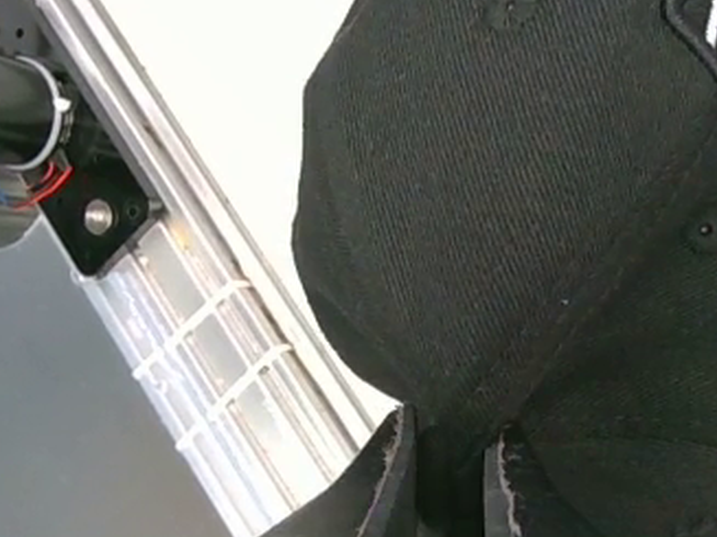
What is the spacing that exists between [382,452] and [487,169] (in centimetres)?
4.5

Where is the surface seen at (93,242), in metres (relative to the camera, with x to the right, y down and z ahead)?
(-0.156, -0.015, 0.544)

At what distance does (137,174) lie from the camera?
0.527m

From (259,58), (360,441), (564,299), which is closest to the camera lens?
(564,299)

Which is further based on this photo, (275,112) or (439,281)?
(275,112)

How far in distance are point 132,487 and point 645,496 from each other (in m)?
0.448

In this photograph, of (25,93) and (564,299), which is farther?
(25,93)

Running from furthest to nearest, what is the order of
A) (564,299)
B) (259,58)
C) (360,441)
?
(259,58) → (360,441) → (564,299)

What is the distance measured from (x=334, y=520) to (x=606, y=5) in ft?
0.275

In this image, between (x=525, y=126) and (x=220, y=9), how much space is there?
407mm

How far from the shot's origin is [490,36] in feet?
0.434

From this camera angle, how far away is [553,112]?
0.127 m

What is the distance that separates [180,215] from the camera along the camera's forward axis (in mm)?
518

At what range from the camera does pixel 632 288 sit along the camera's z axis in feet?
0.430

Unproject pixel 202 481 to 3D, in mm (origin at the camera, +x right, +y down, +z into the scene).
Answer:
(-89, 124, 508)

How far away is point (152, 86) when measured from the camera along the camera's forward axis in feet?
1.751

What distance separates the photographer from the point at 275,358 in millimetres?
484

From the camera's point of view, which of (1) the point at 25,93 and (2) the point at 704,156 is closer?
(2) the point at 704,156

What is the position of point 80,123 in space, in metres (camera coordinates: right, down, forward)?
(-0.163, -0.085, 0.549)

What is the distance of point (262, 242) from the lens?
48.8 centimetres

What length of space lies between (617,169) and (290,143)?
367 millimetres

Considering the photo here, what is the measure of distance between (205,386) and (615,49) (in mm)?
416

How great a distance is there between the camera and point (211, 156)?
506 mm
